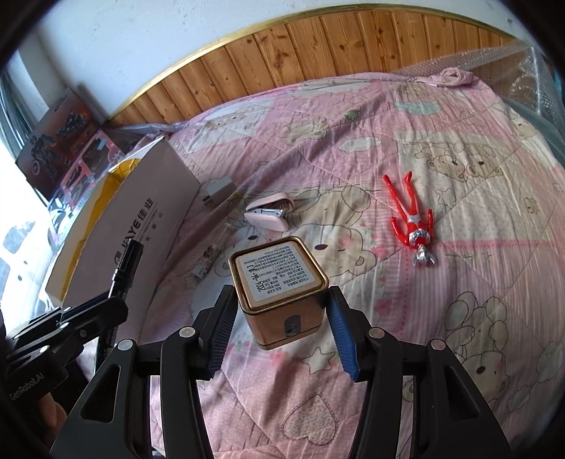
<question>Going by depth from the camera, is the surface at (263,416) the nearer one relative to the surface at (333,138)? Yes or no?</question>
<answer>Yes</answer>
<question>Depth reading at the surface at (275,185), in centimeters? Round it.</question>
<answer>31 centimetres</answer>
<question>From the camera, how far is the surface at (129,231), in centimeters? Round it.</question>
<answer>24 centimetres</answer>
<question>depth of the surface at (436,255)
(in centimeters) Round it.</question>
<answer>17 centimetres</answer>
<question>Estimate how far from the lens the surface at (242,160) is. (in centimeters) Round it.</question>
<answer>38 centimetres</answer>
